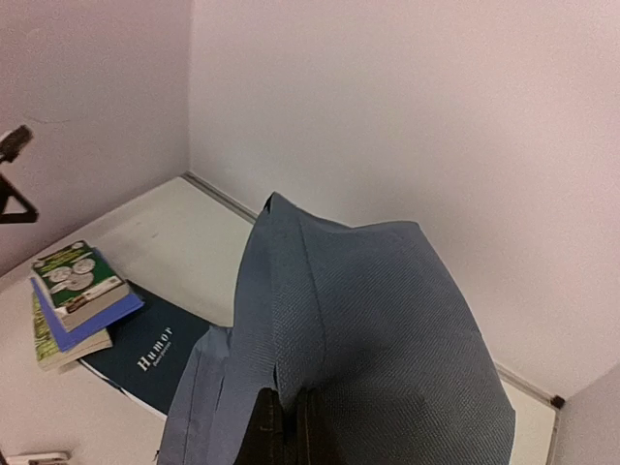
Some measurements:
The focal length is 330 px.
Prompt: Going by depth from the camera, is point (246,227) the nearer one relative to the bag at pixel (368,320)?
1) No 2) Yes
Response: 1)

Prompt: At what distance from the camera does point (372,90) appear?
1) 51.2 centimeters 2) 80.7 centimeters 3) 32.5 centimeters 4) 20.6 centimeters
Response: 1)

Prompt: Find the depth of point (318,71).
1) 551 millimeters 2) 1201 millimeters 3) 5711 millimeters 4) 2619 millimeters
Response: 1)

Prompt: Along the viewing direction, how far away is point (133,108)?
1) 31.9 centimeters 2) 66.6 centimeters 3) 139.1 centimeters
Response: 2)

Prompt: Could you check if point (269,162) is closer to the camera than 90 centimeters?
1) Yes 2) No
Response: 1)

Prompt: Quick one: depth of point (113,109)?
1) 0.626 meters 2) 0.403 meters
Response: 1)

